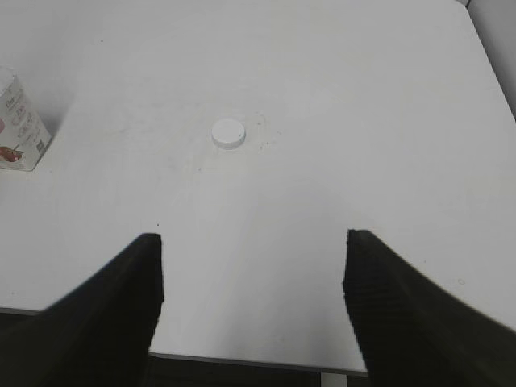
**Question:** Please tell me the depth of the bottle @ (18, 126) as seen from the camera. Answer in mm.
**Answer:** 389mm

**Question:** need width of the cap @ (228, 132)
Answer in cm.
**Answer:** 4cm

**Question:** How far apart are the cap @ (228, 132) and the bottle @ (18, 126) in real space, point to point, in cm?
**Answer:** 21cm

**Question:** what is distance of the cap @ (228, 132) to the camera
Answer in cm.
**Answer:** 46cm

